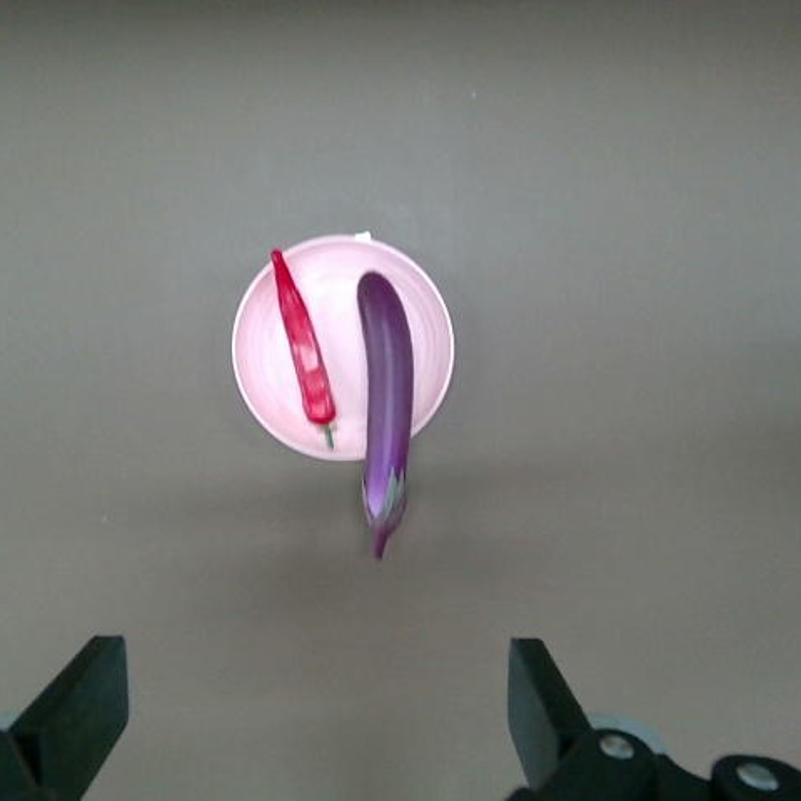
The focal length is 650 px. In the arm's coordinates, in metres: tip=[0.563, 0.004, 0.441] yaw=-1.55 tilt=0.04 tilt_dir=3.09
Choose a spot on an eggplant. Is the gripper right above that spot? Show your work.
Eggplant: at (386, 332)
Where the gripper would land: (351, 412)
Offset right in the image ≈ 0.032 m
Offset up in the image ≈ 0.074 m
Image right, in the arm's axes = (cos(yaw), sin(yaw)) = (cos(-1.55), sin(-1.55)) = (0.021, -1.000)
Image up, in the arm's axes = (-sin(yaw), cos(yaw)) = (1.000, 0.021)
Move = offset right × image right + offset up × image up = 0.032 × (0.021, -1.000) + 0.074 × (1.000, 0.021) = (0.075, -0.030) m
Goal = tip + move = (0.563, 0.004) + (0.075, -0.030) = (0.638, -0.026) m
Distance to move = √(0.075² + (-0.030)²) = 0.081 m
Lined up (within 0.02 m)? 0.081 ≥ 0.02, so no
